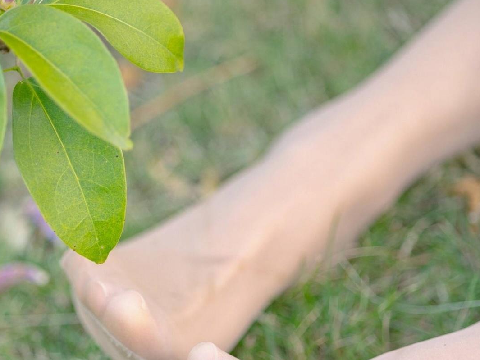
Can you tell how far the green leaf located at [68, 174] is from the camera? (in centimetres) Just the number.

54.0

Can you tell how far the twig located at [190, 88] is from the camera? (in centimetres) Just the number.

90.8

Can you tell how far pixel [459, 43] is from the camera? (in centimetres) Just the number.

70.9

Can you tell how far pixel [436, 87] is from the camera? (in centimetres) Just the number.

70.6

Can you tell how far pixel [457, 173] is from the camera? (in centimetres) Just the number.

78.4

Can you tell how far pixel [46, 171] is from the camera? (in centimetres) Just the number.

54.1

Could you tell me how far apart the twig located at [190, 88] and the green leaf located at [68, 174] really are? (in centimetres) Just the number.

38.1

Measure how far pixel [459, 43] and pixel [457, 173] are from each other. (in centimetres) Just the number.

10.3

